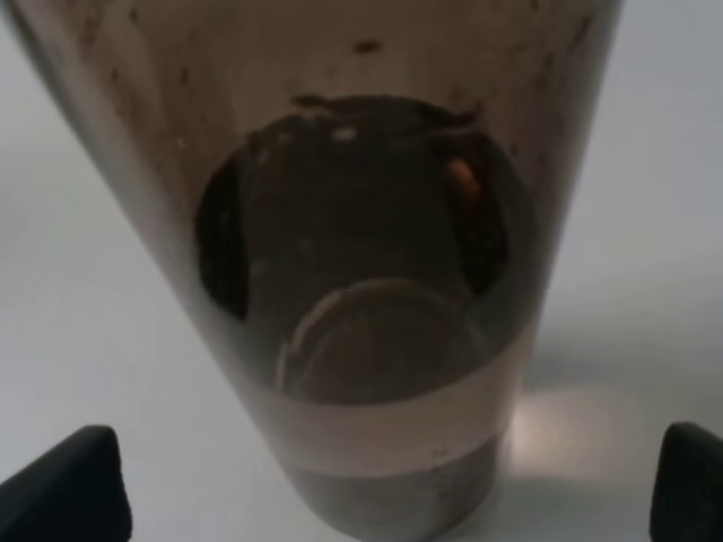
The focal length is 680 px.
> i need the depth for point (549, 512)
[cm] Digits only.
18.1
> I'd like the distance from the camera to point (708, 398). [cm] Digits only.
19.5
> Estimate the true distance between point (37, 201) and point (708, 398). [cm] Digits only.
23.8
